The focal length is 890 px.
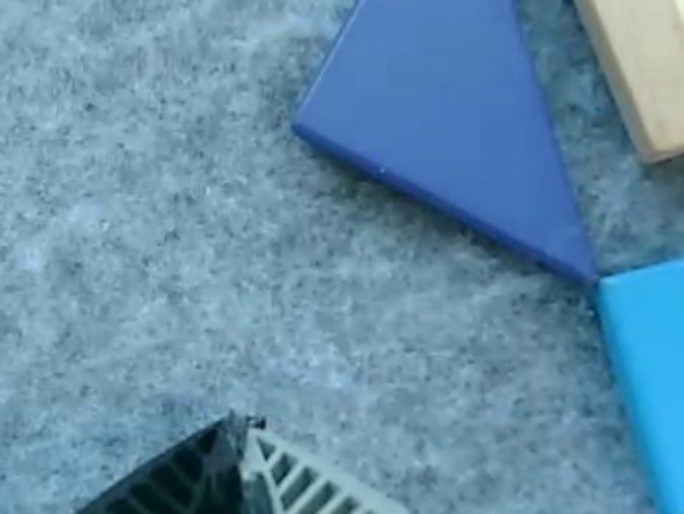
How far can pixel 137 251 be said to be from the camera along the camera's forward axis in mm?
136

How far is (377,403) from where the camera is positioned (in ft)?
0.424

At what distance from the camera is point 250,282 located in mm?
134

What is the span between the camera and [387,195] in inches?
5.23

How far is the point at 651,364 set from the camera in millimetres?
117

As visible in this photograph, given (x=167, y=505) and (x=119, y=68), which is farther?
(x=119, y=68)

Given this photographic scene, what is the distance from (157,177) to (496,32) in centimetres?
5.4

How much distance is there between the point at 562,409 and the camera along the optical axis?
0.126 m

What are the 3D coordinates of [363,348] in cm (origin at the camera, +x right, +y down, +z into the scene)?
(0.3, 1.3, 13.1)

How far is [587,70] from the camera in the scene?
13.2 centimetres

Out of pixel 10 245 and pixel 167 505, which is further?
pixel 10 245

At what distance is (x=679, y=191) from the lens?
12.8 centimetres

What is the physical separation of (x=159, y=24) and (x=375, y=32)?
1.42 inches

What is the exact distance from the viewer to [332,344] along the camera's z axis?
5.16 inches

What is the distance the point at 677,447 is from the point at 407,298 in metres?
0.041

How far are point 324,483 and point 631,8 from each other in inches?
2.93

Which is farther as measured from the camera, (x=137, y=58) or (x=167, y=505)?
(x=137, y=58)

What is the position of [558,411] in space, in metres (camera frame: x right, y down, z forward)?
(0.030, 0.022, 0.126)

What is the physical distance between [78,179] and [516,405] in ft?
0.245

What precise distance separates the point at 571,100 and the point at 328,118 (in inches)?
1.38

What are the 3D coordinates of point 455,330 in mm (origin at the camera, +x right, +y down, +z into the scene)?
(16, 11, 129)
